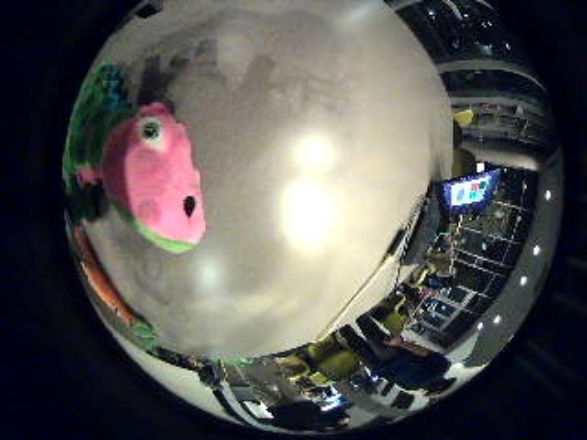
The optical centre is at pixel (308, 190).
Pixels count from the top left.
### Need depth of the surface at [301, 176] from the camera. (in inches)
5.1 inches.

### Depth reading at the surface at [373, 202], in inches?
7.6 inches.

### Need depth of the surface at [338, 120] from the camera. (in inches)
5.6 inches.

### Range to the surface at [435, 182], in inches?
12.4 inches.

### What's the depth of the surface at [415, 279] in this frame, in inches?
83.9 inches.

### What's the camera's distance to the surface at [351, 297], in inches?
8.6 inches.

